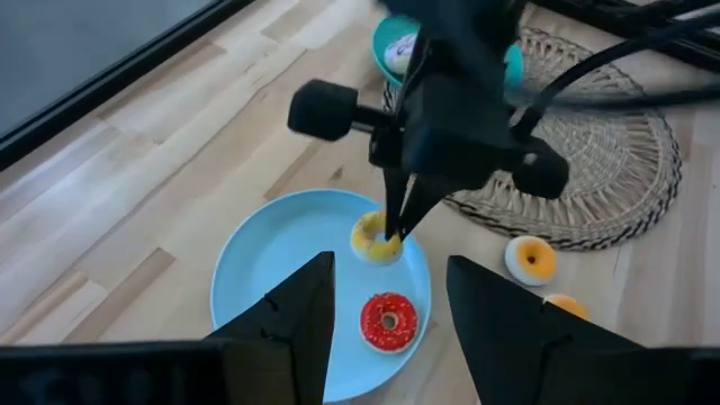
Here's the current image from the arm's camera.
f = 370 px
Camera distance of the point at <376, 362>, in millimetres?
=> 303 millimetres
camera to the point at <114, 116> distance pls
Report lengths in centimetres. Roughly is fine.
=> 41 centimetres
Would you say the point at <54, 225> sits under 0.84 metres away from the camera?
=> Yes
